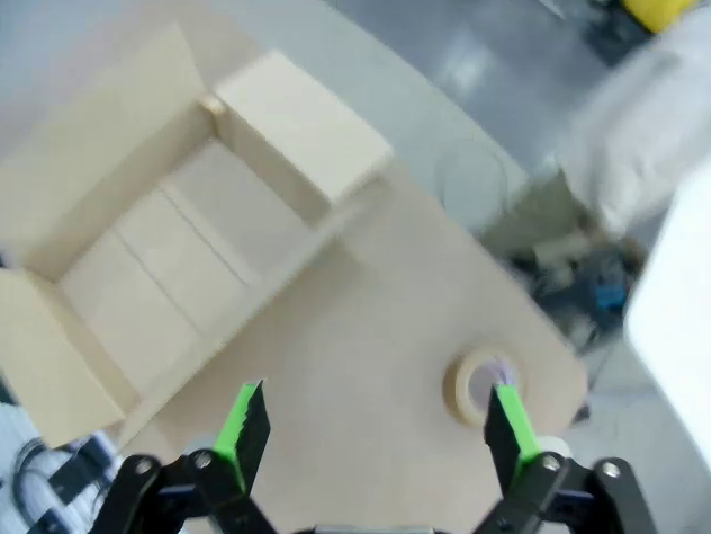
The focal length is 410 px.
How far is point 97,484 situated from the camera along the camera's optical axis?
0.534 m

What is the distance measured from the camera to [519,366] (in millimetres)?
531

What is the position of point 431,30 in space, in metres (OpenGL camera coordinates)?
(0.426, 1.335, -2.018)

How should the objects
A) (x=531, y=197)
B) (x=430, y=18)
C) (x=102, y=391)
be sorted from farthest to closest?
(x=430, y=18)
(x=531, y=197)
(x=102, y=391)

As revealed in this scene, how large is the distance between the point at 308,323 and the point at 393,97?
1.558 meters

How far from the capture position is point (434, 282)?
1.972 feet

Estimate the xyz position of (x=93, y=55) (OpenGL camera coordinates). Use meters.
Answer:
(-0.523, 0.426, -0.619)

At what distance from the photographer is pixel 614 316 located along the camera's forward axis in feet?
3.982

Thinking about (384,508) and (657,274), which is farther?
(657,274)

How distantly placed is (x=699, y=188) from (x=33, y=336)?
57.48 inches

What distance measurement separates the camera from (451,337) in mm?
579

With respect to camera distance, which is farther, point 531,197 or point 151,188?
point 531,197

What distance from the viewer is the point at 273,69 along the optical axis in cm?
53.5

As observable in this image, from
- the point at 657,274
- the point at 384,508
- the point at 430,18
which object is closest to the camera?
the point at 384,508

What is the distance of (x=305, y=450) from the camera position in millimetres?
500

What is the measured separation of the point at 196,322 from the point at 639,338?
2.579 feet

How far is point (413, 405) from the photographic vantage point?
0.541 m

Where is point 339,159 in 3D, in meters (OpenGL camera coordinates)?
(-0.021, 0.137, -0.508)

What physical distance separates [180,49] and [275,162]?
20.2cm

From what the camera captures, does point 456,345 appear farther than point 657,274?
No

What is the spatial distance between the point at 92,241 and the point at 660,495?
252.6cm

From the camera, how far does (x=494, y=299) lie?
60.9 cm

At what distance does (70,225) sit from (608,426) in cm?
204.8
